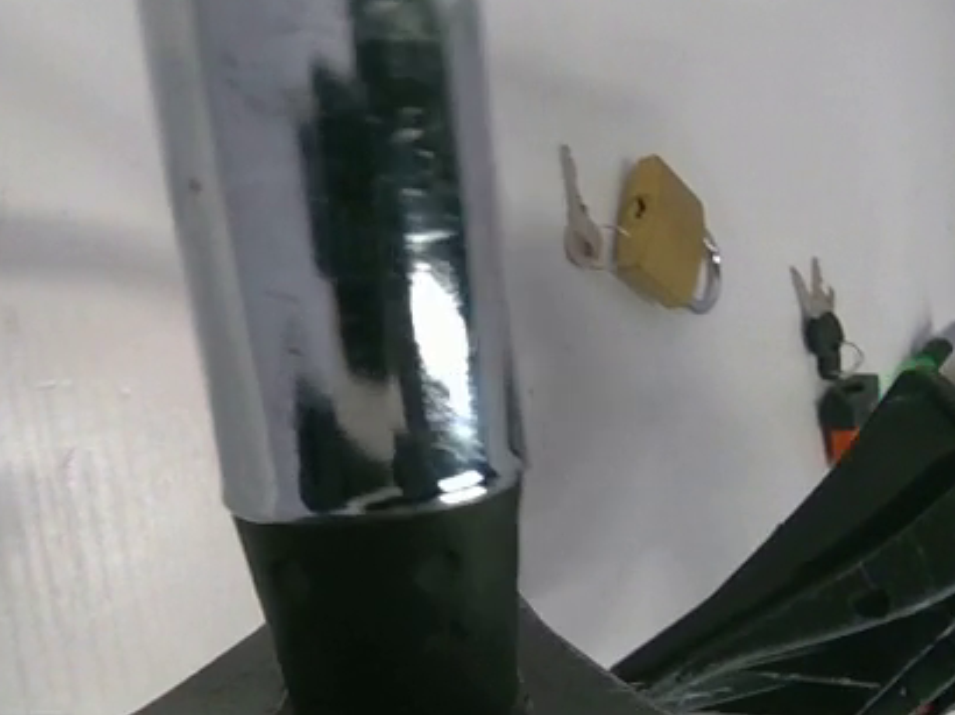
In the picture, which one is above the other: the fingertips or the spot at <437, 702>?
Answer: the fingertips
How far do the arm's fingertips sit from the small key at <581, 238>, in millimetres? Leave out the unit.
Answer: 221
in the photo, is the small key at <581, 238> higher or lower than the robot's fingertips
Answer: higher
